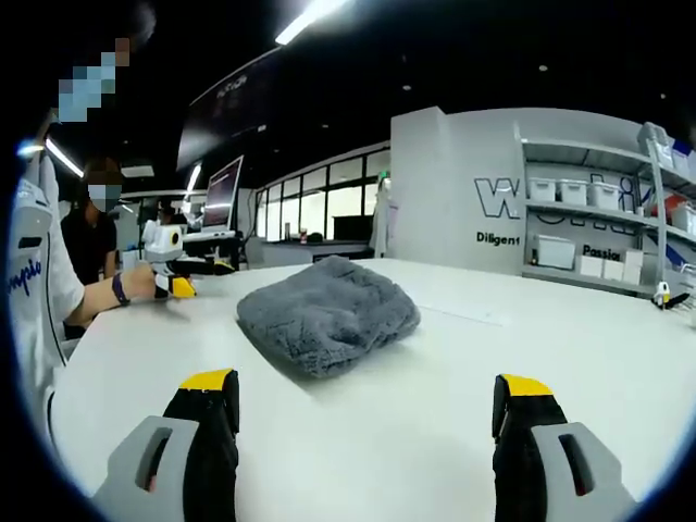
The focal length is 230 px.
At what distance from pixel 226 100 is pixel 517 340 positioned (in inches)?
137.92

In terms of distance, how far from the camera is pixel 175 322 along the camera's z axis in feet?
0.86

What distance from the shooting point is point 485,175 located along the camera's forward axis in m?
2.17

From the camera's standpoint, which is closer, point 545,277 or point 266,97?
point 545,277

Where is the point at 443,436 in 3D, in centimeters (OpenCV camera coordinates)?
(5.5, 11.2, 12.0)

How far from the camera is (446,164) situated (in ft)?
7.80

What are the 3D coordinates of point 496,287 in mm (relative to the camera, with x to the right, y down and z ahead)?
(389, 46, 584)

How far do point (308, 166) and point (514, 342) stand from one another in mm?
5393

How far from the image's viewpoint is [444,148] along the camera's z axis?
7.725ft

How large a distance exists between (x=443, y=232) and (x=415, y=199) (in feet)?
1.72

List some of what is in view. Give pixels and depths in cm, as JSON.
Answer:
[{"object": "towel", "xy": [326, 313], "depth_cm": 22.1}, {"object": "monitor", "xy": [223, 196], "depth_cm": 65.1}]

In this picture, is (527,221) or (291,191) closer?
(527,221)

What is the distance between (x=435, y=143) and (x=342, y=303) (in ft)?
9.26

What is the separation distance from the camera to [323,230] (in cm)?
476.2

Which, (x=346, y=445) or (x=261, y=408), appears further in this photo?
(x=261, y=408)

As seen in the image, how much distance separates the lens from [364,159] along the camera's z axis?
150.51 inches

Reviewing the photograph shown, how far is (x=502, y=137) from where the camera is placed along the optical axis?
1.94 m

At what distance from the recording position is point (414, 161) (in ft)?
8.49
